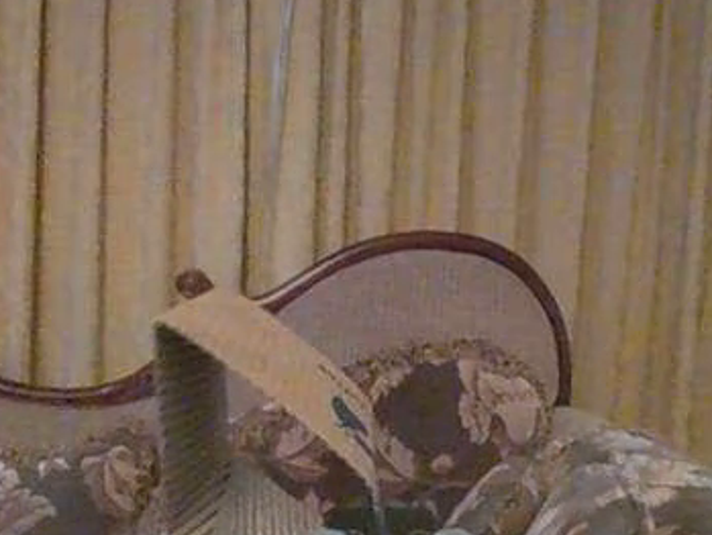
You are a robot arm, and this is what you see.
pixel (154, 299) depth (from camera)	7.1 feet
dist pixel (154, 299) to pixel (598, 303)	4.1 feet
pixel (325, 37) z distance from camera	7.2 feet
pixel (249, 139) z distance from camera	7.1 feet
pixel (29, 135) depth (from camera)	7.0 feet
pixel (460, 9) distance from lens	7.4 feet
